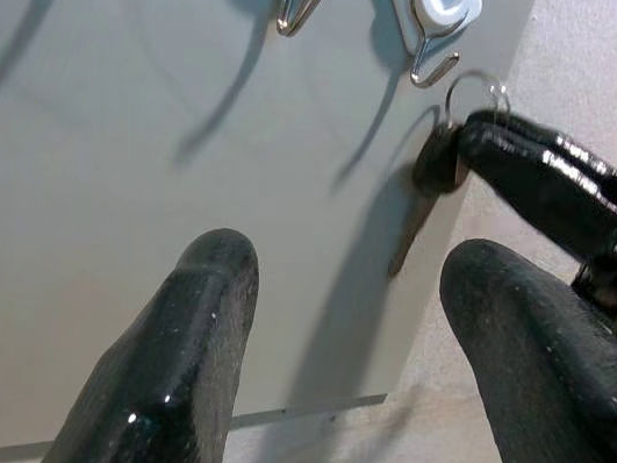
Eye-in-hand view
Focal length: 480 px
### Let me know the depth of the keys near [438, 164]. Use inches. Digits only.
7.7

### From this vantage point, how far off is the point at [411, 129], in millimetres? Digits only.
194

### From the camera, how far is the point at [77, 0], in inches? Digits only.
4.9

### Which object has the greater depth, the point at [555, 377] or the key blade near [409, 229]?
key blade near [409, 229]

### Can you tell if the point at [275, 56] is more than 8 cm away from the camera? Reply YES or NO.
YES.

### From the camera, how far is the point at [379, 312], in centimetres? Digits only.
22.8

